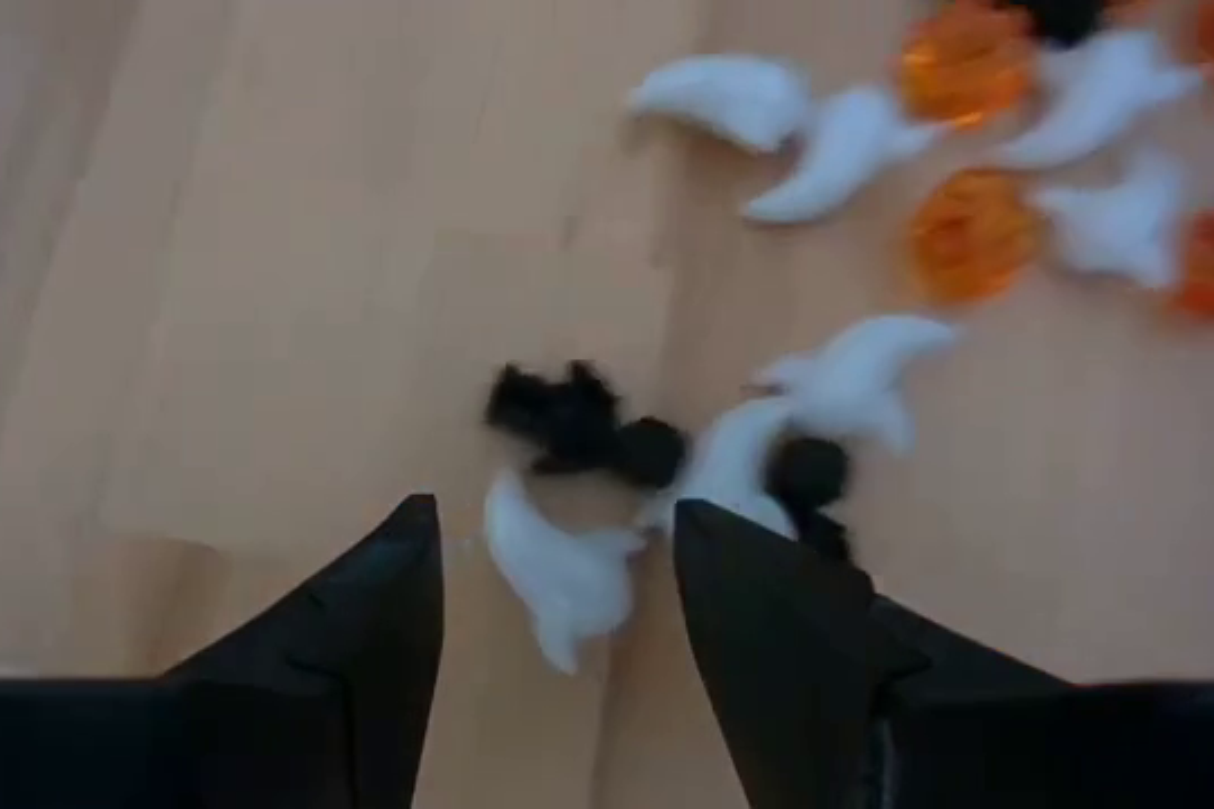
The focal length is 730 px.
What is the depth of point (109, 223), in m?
0.135
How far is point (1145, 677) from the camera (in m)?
0.129
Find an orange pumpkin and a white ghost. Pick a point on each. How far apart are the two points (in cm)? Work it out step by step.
Orange pumpkin: at (967, 55), depth ≈ 13.9 cm
White ghost: at (837, 380), depth ≈ 12.6 cm
Difference in the image plane ≈ 7.1 cm
Depth difference = 13.9 - 12.6 = 1.3 cm
Straight-line distance = √(difference in the image plane² + depth difference²) = √(7.1² + 1.3²) = 7.2 cm
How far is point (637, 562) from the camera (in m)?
0.129
